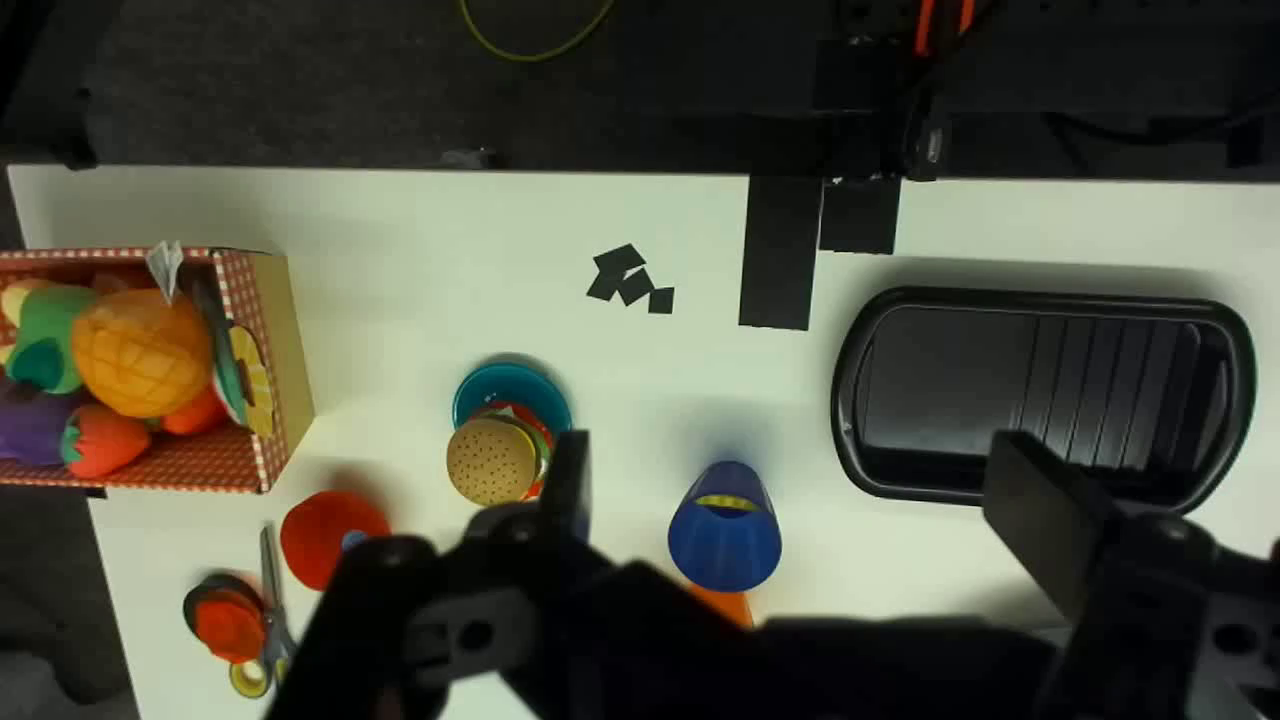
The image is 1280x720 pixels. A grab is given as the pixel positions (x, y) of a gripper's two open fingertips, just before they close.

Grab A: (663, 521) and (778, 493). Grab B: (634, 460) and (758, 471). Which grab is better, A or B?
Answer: A

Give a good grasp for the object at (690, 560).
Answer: [[666, 513], [788, 535]]

